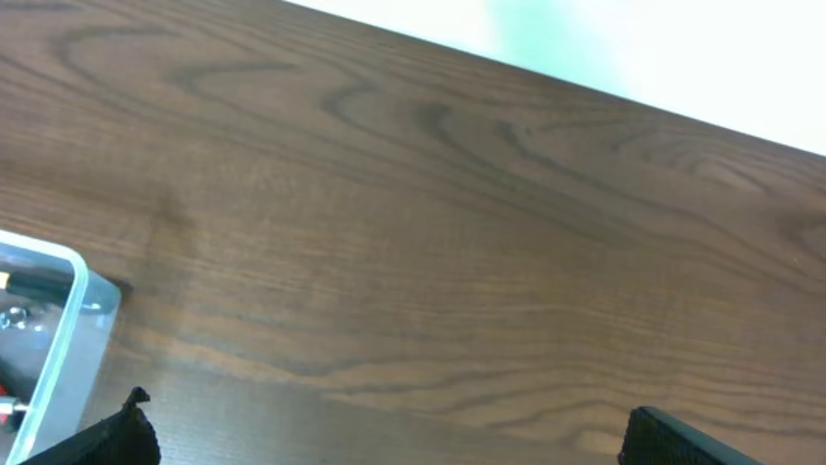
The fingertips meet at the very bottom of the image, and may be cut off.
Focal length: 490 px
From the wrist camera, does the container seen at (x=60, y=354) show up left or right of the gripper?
left
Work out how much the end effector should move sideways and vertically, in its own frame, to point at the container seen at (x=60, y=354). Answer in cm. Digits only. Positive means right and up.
(-20.0, -10.0)
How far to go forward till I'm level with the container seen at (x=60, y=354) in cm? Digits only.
17.5
